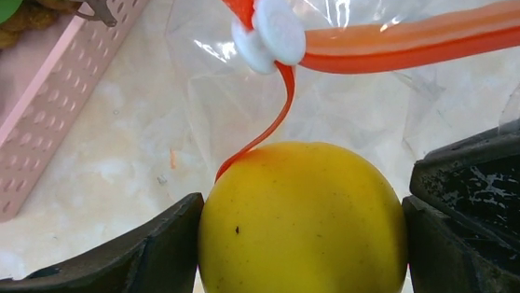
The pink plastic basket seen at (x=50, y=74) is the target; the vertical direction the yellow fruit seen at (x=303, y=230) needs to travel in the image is up.
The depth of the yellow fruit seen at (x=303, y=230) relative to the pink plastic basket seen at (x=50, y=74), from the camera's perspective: closer.
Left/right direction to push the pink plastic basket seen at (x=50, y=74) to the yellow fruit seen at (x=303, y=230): right.
